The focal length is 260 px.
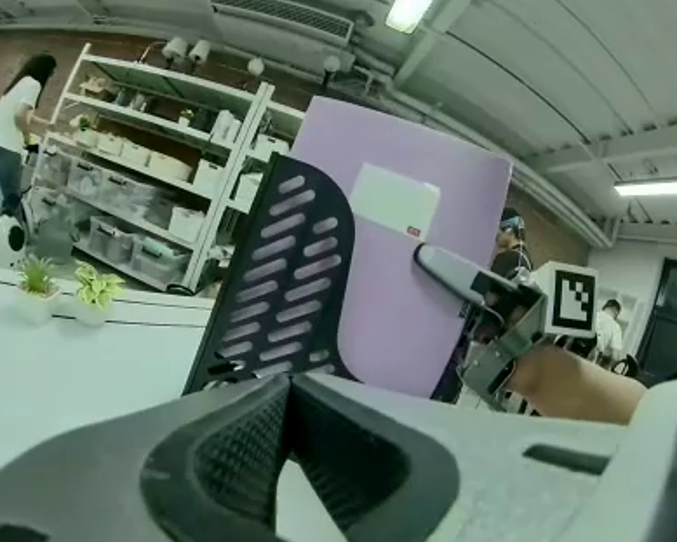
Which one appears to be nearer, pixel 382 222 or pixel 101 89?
pixel 382 222

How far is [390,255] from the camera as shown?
28.3 cm

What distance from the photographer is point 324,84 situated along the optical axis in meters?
2.08

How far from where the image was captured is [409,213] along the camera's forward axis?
277 mm

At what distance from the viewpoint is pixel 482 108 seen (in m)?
2.50

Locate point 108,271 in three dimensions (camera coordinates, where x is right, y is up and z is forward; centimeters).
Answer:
(-212.1, -4.2, 188.4)

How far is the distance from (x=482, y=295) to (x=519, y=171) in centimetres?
338.8

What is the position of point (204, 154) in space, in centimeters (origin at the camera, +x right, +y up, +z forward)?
(-132.7, 118.6, 226.7)

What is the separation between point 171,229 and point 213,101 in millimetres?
1335

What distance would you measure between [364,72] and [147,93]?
2.38 m

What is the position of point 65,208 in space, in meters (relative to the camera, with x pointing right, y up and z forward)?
(-2.616, 0.570, 1.662)

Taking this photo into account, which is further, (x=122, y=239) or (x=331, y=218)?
(x=122, y=239)

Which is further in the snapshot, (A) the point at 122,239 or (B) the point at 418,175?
(A) the point at 122,239

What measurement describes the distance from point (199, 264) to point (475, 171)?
2098 mm

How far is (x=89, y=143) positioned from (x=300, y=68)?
224.7 centimetres

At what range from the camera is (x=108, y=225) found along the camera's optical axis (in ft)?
5.54

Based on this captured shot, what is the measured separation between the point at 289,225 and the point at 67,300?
357mm

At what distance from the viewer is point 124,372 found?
26.2 centimetres

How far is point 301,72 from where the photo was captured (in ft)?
7.57

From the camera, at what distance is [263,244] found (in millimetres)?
260

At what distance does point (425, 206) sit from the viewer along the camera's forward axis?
0.902 feet
